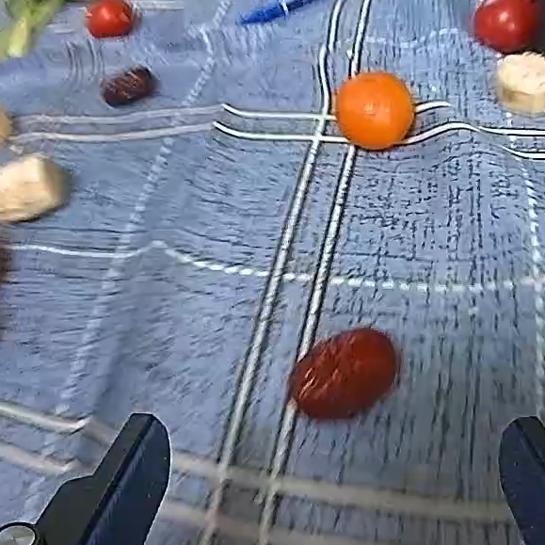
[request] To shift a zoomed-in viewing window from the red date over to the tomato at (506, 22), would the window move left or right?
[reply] Right.
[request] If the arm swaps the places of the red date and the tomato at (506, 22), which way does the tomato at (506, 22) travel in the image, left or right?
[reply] Left.
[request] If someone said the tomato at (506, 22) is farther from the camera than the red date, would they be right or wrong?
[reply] Right.
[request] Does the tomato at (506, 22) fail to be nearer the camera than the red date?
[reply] Yes.
